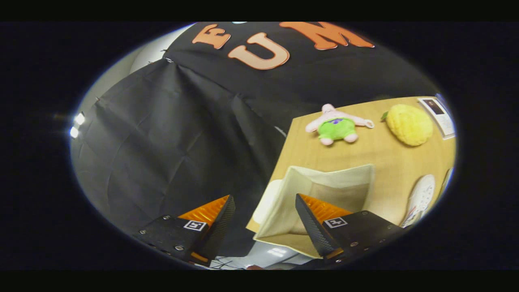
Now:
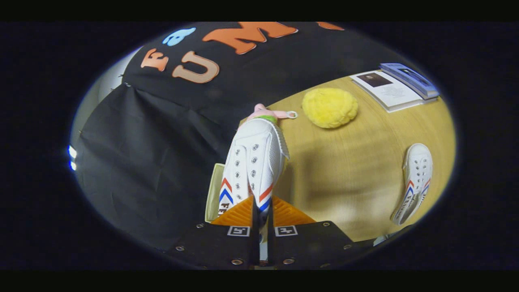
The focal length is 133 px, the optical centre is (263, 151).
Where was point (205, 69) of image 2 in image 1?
[272, 55]
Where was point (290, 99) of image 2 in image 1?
[360, 107]
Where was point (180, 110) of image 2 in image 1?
[223, 95]
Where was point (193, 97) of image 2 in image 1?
[243, 83]
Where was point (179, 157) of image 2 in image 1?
[210, 147]
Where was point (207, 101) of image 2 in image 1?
[259, 91]
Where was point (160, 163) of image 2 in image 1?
[186, 149]
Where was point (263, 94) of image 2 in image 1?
[325, 96]
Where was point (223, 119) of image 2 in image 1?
[269, 115]
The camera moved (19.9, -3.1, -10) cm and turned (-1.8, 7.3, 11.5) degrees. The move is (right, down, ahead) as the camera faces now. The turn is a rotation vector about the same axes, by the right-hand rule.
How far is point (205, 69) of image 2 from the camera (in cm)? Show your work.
Match in image 1: (272, 55)
Lens distortion: too large to triangulate
Depth ≈ 58.5 cm
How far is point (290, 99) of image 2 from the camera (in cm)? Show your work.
Match in image 1: (360, 107)
Lens distortion: too large to triangulate
Depth ≈ 61.1 cm
